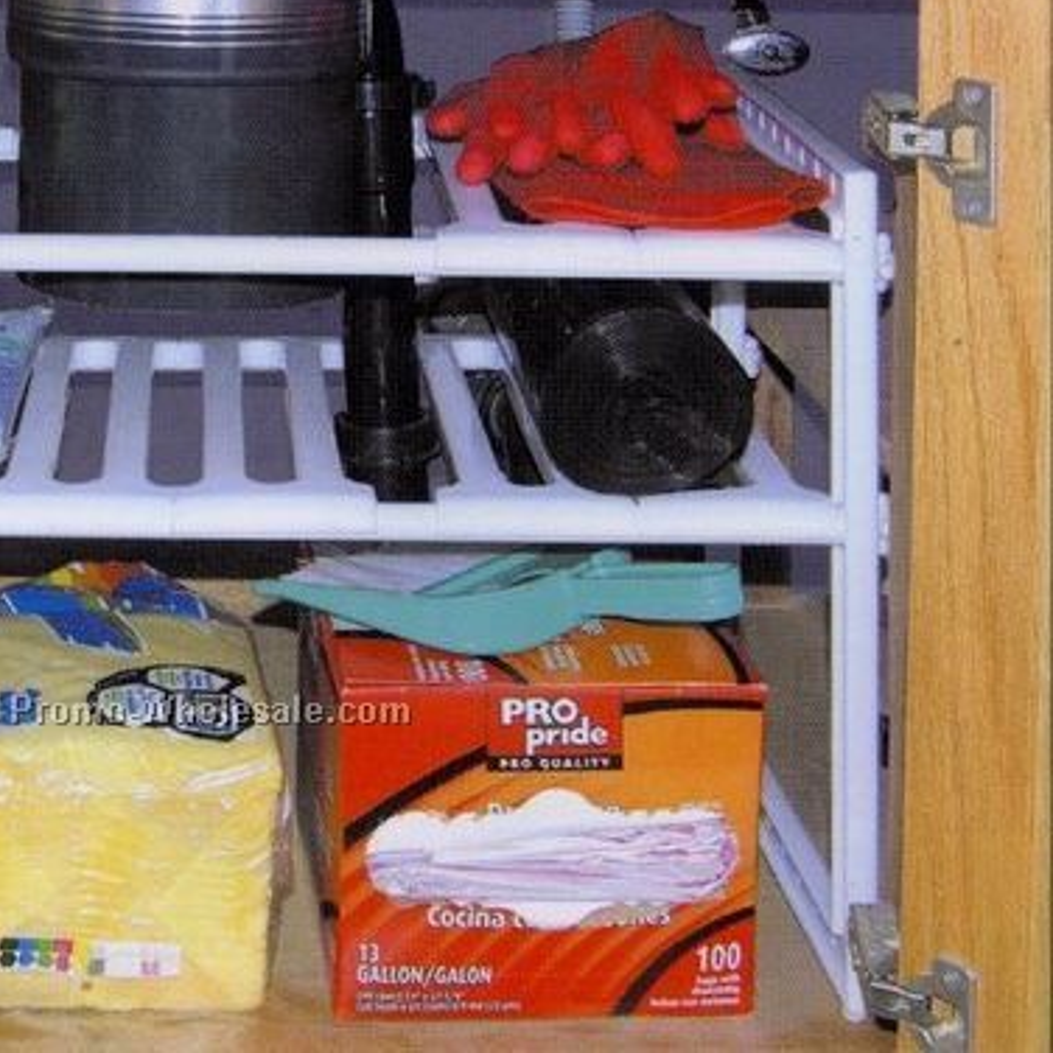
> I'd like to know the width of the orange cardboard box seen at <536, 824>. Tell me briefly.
About 0.21 metres across.
